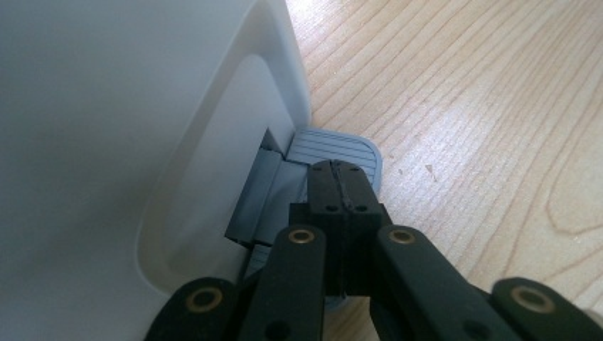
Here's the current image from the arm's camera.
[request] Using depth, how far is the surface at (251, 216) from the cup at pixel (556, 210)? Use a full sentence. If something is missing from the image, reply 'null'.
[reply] null
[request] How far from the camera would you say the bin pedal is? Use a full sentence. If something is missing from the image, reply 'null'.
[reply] The camera sees the bin pedal at a depth of 115 millimetres.
